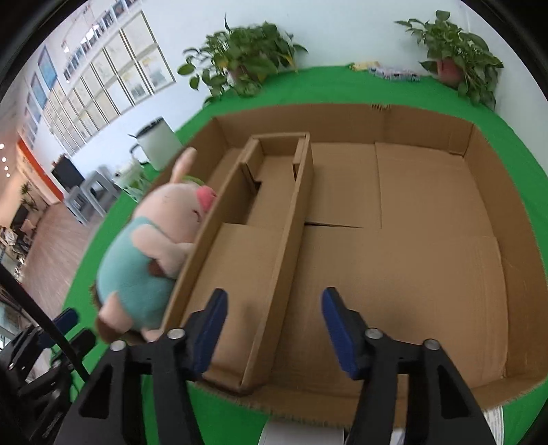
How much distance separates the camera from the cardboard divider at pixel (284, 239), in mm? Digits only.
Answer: 155
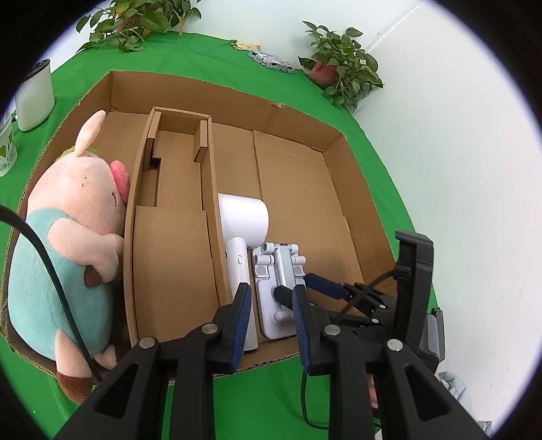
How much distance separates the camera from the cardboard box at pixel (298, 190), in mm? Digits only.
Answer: 329
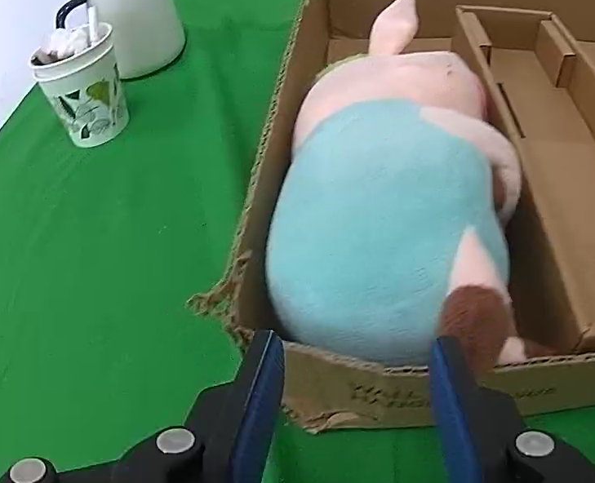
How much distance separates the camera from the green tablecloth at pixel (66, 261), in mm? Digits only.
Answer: 289
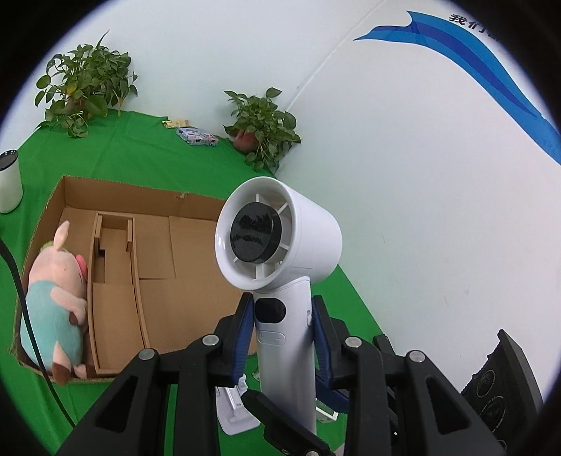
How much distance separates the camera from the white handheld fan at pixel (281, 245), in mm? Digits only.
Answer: 100
